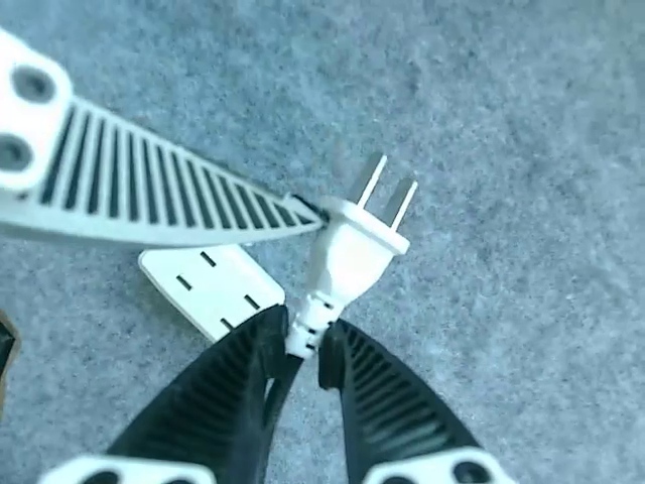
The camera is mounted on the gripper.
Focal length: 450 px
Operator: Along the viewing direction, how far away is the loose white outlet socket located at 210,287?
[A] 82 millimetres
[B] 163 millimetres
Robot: [B] 163 millimetres
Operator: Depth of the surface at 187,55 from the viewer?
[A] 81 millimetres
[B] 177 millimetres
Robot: [B] 177 millimetres
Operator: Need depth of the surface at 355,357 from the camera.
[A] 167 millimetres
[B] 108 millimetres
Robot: [B] 108 millimetres
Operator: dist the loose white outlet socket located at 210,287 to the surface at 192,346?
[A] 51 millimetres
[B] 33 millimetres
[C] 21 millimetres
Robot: [B] 33 millimetres
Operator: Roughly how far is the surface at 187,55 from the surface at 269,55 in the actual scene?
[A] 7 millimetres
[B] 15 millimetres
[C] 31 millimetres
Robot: [C] 31 millimetres
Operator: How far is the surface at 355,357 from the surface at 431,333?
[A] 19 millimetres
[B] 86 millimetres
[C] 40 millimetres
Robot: [B] 86 millimetres
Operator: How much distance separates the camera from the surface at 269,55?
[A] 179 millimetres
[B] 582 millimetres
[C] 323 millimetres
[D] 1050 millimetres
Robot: [A] 179 millimetres
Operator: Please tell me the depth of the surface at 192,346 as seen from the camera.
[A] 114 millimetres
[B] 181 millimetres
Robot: [B] 181 millimetres
